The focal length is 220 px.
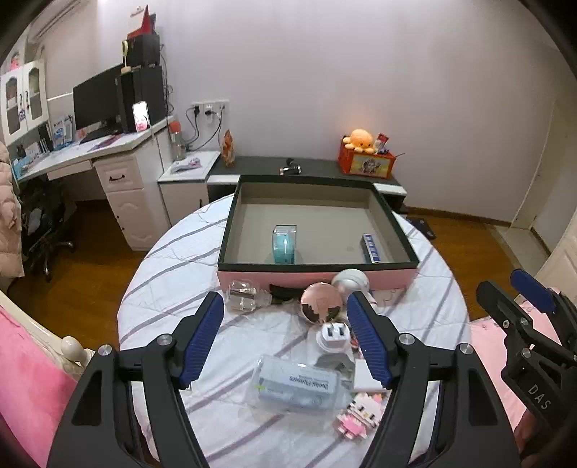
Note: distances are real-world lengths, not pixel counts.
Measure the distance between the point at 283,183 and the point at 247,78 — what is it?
1071 mm

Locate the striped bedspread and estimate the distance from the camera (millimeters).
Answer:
(173, 273), 310 millimeters

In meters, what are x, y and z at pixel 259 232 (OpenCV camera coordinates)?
(-0.041, -0.008, 0.386)

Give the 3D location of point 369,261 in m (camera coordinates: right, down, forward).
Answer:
(0.137, 0.039, 0.336)

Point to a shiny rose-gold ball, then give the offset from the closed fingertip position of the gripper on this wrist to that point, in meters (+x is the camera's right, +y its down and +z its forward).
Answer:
(322,301), offset (0.042, 0.035, 0.098)

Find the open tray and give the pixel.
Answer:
(317, 279)

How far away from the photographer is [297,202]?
0.462 m

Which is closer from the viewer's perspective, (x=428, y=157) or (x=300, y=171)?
(x=300, y=171)

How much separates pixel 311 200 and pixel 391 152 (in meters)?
1.306

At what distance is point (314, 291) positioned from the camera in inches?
9.18

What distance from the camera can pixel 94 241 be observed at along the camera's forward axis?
1291 millimetres

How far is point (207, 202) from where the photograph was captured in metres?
1.223

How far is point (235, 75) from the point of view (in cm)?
105.4

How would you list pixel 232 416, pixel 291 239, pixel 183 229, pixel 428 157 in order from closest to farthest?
pixel 232 416, pixel 291 239, pixel 183 229, pixel 428 157

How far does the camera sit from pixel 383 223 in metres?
0.395

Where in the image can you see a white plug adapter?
(334, 336)

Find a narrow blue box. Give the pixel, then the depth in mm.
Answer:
[370,247], 344 mm

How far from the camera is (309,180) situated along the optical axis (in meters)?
0.444

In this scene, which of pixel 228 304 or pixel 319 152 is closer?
pixel 228 304

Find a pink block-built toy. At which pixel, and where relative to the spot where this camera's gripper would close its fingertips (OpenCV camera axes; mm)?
[359,414], offset (77, 146, 31)

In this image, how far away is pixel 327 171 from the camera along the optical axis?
1.303 metres

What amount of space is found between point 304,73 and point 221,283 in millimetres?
1316

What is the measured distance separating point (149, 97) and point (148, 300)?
1.188 meters
